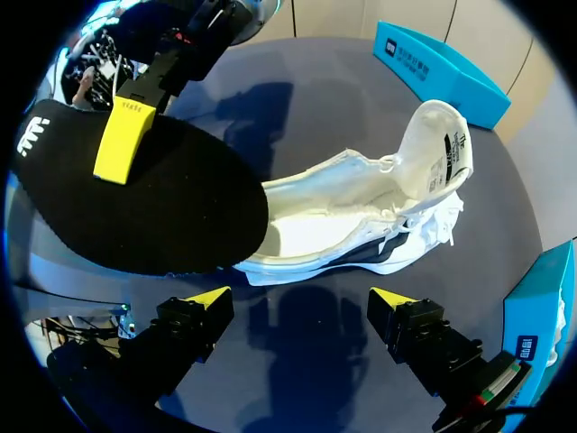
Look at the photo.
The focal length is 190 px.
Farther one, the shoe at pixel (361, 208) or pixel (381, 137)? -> pixel (381, 137)
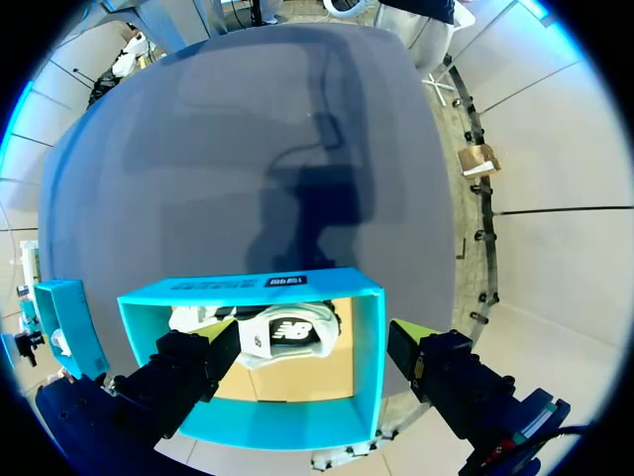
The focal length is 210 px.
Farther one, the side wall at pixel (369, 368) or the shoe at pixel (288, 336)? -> the shoe
